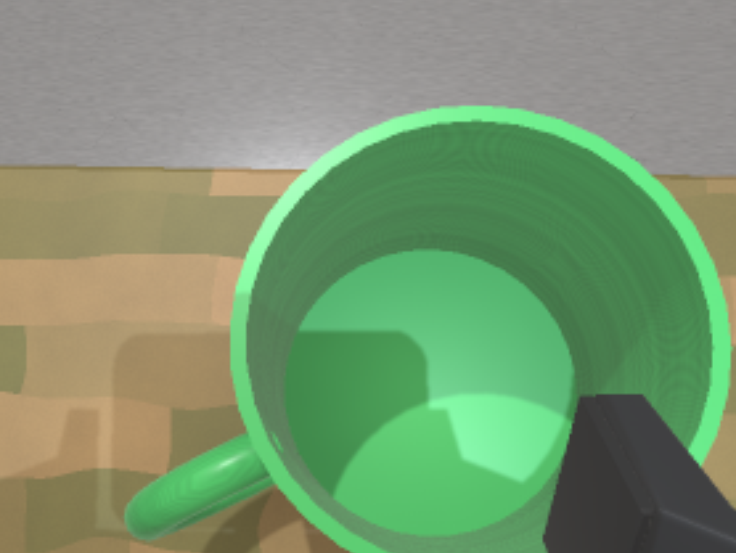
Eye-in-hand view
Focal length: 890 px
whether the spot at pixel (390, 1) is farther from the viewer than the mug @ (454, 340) Yes.
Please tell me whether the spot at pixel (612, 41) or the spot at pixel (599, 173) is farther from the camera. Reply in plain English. The spot at pixel (612, 41) is the more distant one.
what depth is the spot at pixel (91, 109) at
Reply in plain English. 42.1 in, roughly.
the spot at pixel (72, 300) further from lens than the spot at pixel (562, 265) Yes.
